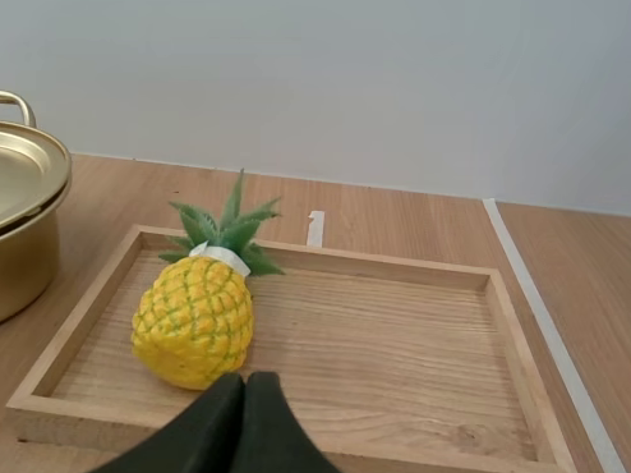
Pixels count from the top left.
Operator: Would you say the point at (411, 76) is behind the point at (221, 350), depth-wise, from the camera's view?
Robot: Yes
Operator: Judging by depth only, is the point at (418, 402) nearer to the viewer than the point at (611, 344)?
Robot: Yes
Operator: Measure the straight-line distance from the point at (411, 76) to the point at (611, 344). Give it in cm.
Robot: 25.9 cm
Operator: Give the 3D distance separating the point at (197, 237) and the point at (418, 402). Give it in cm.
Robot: 15.4 cm
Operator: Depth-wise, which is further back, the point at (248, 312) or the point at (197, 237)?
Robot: The point at (197, 237)
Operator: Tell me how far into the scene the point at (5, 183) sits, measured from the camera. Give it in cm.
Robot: 28.8 cm
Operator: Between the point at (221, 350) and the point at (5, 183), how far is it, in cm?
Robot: 17.3 cm
